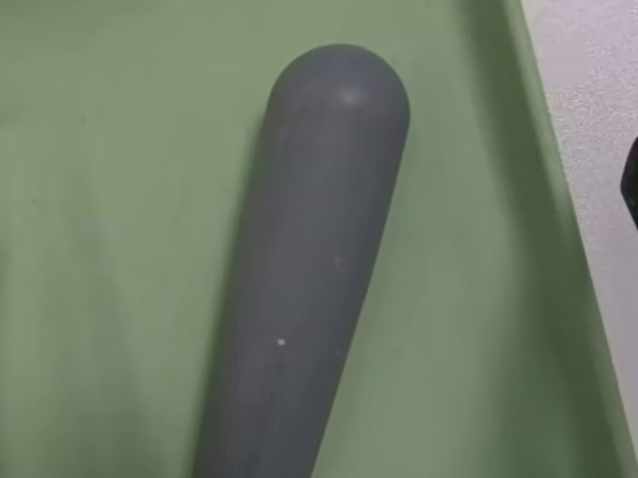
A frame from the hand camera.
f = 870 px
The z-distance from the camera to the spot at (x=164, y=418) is 6 in.
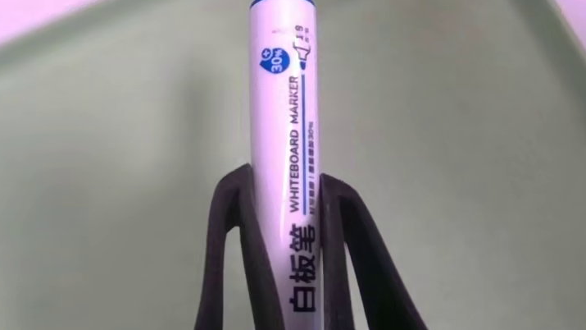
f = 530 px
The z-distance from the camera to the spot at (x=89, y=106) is 9 in.
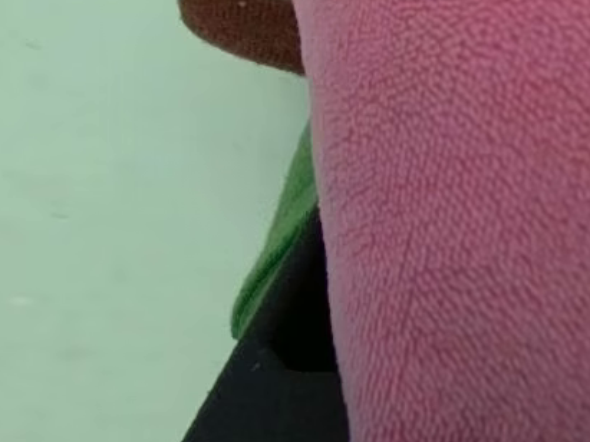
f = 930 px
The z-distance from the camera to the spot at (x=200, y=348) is 8 in.
